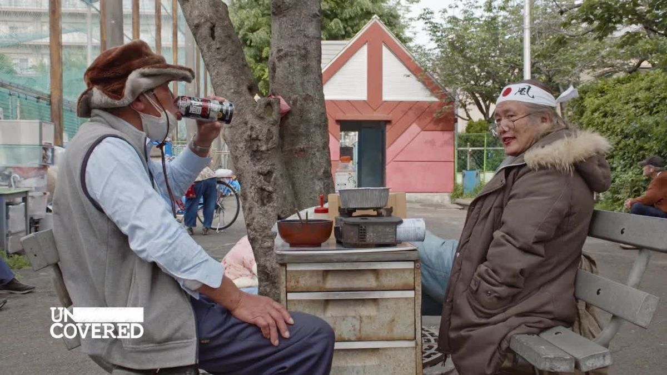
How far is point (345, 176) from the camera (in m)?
3.99
